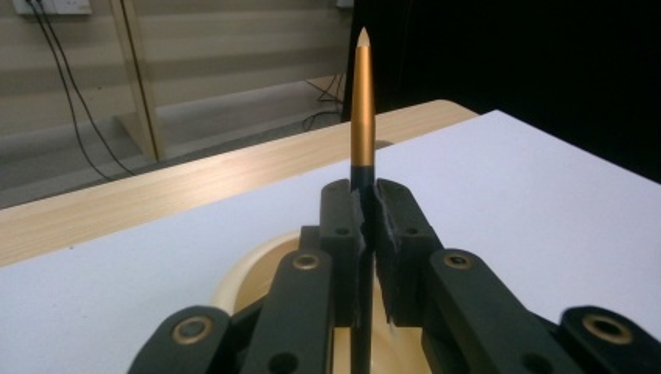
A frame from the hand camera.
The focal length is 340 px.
Is it the point at (117,324) or the point at (315,41) that's closer to the camera? Format: JSON -> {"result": "point at (117,324)"}
Range to the point at (551,125)? (Unit: inches) Format: JSON -> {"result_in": 37.6}
Does the point at (401,262) appear deeper in the image than the point at (264,70)? Format: JSON -> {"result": false}
Estimate how far from the lens the point at (38,133) is. (Unit: inches) Format: JSON -> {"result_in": 44.5}
From where this photo was taken, how far away is the point at (19,201)? (Unit: inches) Format: JSON -> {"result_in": 46.1}
Using depth, how far is the point at (38,133) from the point at (315,41)? (Unit: inches) Format: JSON -> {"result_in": 46.2}
